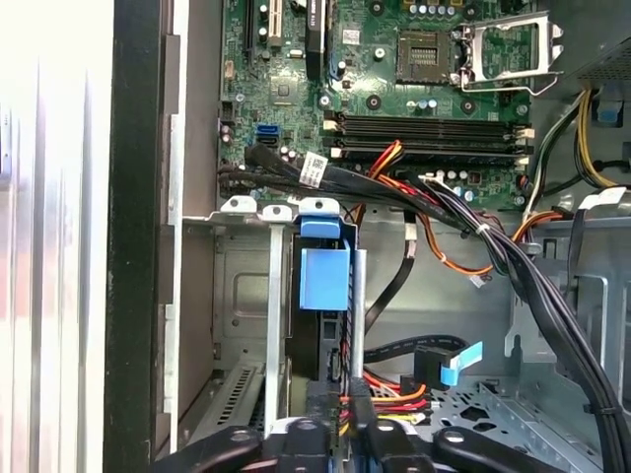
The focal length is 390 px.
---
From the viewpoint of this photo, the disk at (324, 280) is 16.8 cm away.
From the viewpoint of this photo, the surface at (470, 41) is 30.1 cm away.
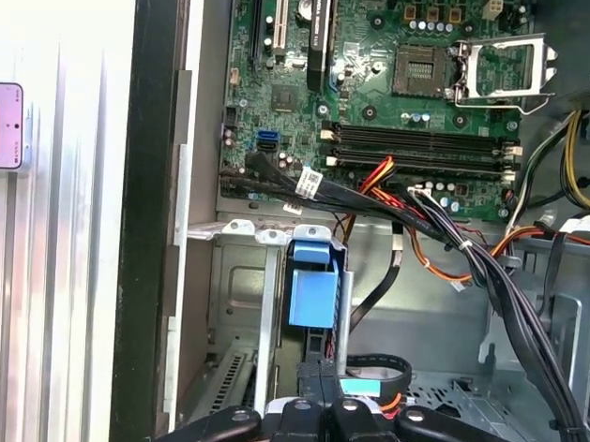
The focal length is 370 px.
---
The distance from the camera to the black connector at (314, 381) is 14.0 cm.
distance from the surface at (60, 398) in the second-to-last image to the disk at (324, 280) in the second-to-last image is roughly 29.2 cm
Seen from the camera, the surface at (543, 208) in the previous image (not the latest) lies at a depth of 32.0 cm.
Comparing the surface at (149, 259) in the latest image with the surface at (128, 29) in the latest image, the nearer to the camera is the surface at (149, 259) in the latest image.
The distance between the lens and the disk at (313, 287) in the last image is 17.4 cm.
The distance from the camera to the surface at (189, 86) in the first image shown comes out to 22.8 cm.
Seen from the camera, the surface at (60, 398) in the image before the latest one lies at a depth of 32.5 cm.
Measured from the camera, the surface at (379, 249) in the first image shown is 32.4 cm away.
